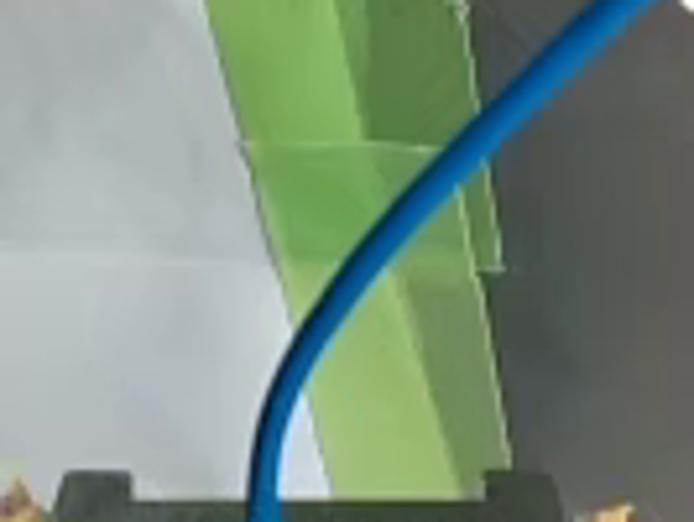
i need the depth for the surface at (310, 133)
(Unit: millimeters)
264 millimeters
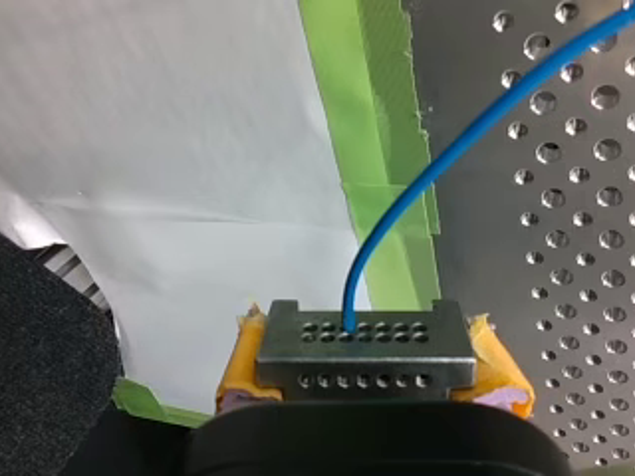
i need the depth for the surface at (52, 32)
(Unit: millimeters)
313 millimeters
